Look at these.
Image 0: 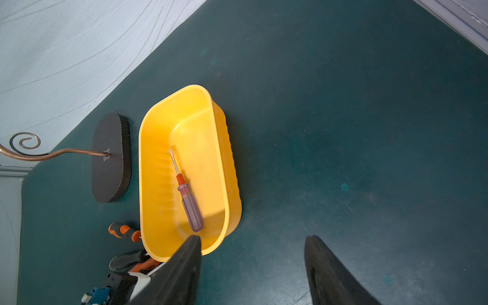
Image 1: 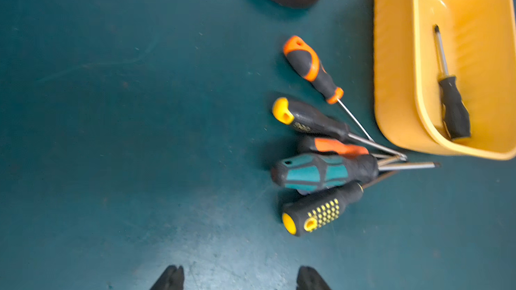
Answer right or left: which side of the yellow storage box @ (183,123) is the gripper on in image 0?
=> Right.
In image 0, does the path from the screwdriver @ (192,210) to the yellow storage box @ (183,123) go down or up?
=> Up.
